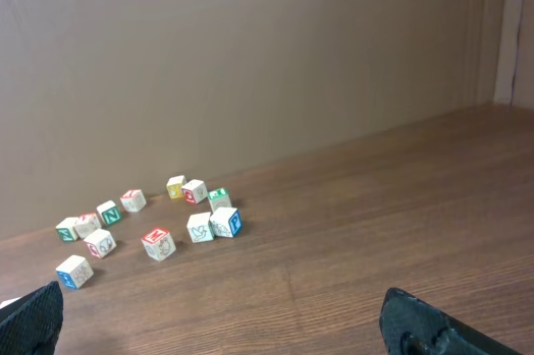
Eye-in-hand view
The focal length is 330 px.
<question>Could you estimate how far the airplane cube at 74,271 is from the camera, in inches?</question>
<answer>17.1 in</answer>
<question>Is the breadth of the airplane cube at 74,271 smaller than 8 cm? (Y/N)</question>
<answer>Y</answer>
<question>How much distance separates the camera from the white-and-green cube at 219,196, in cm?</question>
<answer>50.1 cm</answer>
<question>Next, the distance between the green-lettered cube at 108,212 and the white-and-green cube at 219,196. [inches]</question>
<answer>8.3 in</answer>
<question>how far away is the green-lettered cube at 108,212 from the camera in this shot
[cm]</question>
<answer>57.6 cm</answer>
